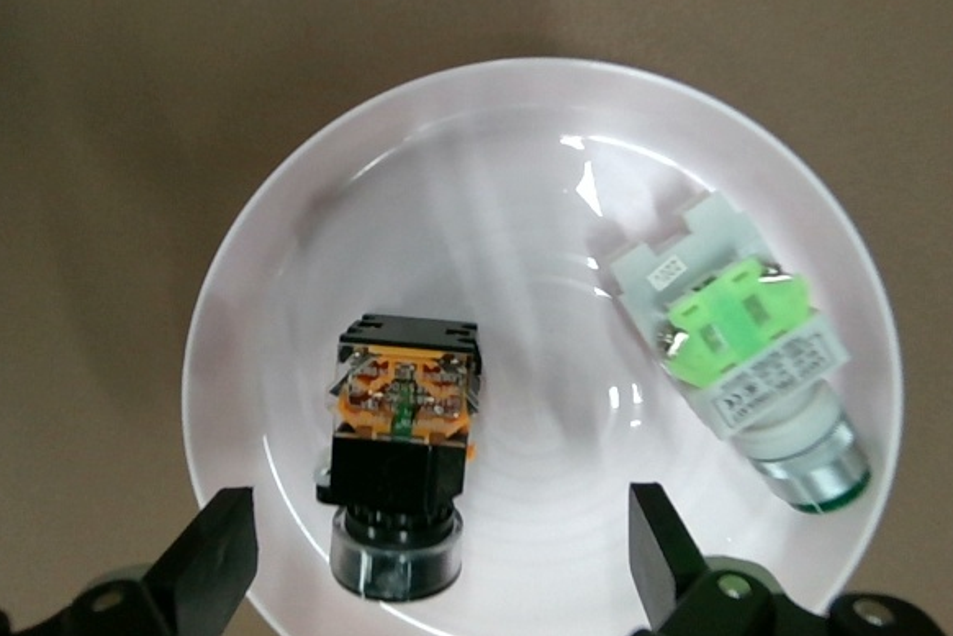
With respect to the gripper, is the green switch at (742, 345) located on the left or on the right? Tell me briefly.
Relative to my fingers, the green switch at (742, 345) is on my right.
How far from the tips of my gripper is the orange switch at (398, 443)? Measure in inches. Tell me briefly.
From the fingertips, the distance to the orange switch at (398, 443) comes to 0.9 inches.
